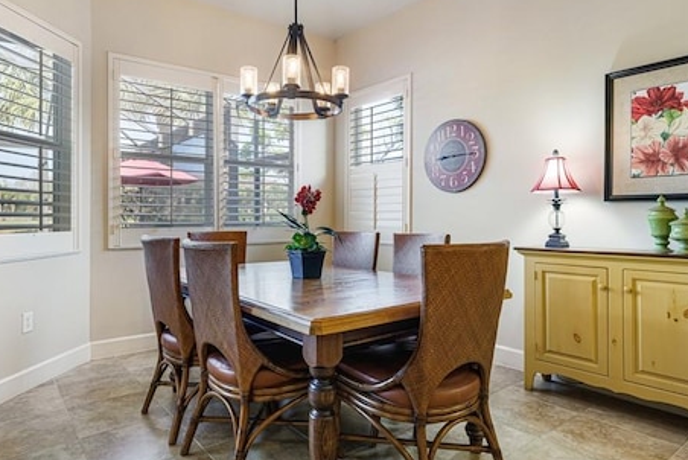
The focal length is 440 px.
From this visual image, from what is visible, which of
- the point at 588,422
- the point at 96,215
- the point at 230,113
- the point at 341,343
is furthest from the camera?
the point at 230,113

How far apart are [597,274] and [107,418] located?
283 cm

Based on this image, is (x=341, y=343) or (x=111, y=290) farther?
(x=111, y=290)

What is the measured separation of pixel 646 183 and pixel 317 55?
3.22 metres

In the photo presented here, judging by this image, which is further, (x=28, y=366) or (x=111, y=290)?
(x=111, y=290)

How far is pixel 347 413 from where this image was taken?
8.32 feet

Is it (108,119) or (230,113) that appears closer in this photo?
(108,119)

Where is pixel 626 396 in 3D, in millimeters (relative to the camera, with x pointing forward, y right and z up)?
(2721, 1671, -993)

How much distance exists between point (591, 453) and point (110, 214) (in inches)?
134

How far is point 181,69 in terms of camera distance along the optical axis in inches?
145

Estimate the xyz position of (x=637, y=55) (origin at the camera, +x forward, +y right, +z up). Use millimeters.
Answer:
(2735, 1734, 1036)

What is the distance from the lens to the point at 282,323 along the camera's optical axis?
1.59 m

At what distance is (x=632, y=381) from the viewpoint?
8.06ft

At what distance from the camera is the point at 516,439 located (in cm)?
222

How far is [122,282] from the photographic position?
3.41 metres

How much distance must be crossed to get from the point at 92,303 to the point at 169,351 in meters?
1.44

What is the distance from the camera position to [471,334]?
5.38ft

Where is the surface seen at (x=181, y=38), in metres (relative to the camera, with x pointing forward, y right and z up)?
(3.72, -1.40, 1.64)

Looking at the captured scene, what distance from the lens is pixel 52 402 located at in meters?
2.50

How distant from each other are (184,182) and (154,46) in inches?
44.5

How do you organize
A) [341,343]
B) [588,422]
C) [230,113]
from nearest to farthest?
[341,343], [588,422], [230,113]

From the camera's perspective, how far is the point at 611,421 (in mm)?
2466

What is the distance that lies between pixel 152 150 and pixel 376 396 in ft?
9.36
